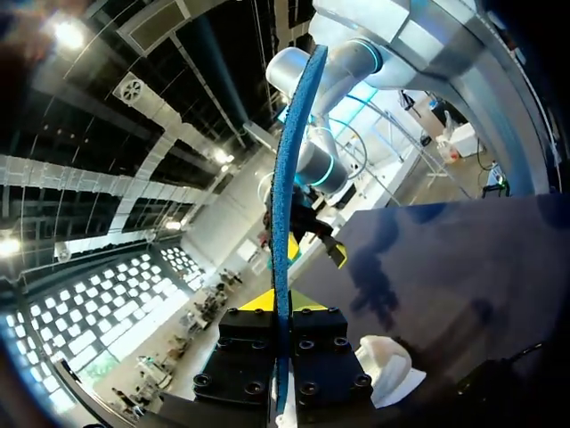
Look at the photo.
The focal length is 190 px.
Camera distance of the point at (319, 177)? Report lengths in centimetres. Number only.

45.7

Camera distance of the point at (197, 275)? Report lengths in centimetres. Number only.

763.4

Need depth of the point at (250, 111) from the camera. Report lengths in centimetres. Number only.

633.2

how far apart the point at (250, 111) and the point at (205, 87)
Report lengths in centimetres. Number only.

239.8

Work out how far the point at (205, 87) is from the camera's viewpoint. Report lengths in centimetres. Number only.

418.1

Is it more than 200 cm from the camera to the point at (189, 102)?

yes

